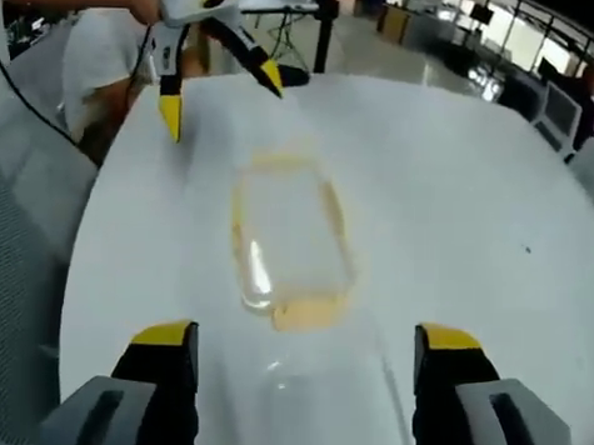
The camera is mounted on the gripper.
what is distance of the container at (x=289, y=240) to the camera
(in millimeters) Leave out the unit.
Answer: 257
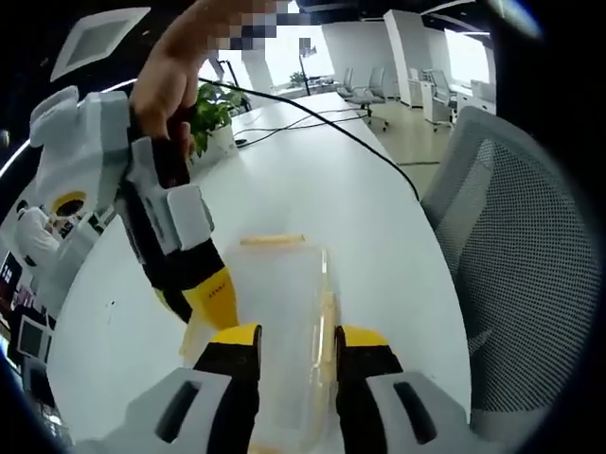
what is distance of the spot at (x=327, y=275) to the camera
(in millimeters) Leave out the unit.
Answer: 228
